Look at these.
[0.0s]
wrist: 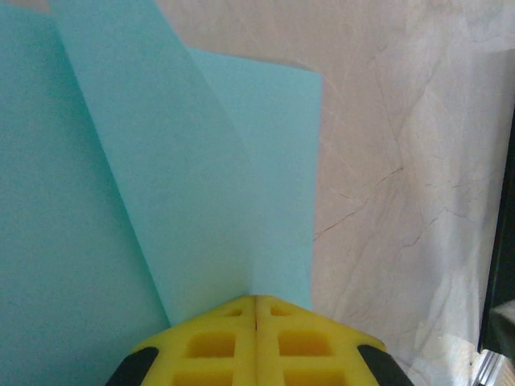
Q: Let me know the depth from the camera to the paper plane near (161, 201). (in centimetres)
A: 6.8
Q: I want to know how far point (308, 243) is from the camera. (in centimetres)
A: 10.9
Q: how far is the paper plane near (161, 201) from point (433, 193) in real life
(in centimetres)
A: 18.1
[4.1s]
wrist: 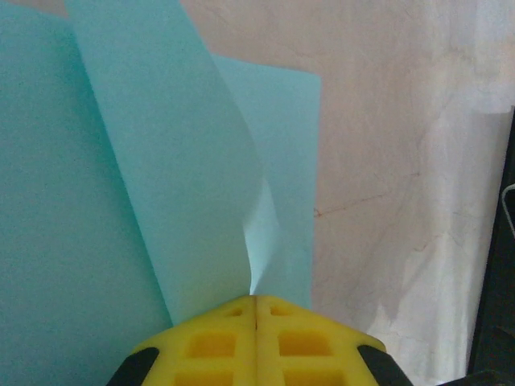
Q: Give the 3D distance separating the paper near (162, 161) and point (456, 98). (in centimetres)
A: 21.7
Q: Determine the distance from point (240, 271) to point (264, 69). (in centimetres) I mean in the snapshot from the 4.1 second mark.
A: 5.6
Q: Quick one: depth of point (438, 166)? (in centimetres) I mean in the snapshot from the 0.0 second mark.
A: 19.3
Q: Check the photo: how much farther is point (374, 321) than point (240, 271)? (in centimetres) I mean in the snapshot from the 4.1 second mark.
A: 7.6
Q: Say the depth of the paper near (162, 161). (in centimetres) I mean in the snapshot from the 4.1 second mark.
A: 6.7
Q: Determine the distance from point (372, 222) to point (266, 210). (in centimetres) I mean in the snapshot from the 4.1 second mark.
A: 7.5
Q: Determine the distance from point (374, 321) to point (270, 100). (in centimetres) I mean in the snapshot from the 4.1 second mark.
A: 13.2
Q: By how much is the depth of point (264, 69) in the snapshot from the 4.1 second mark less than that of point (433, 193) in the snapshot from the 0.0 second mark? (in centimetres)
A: 10.8
